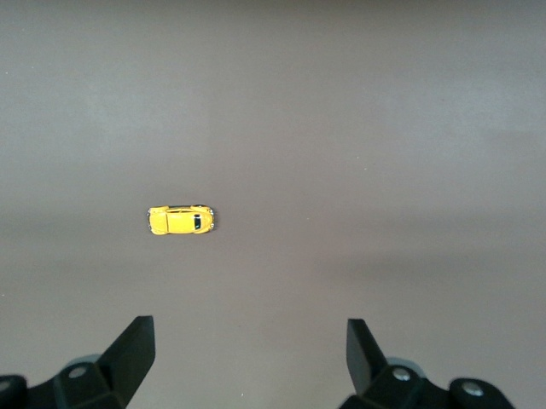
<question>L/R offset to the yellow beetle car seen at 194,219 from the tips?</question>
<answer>11.7 cm left</answer>
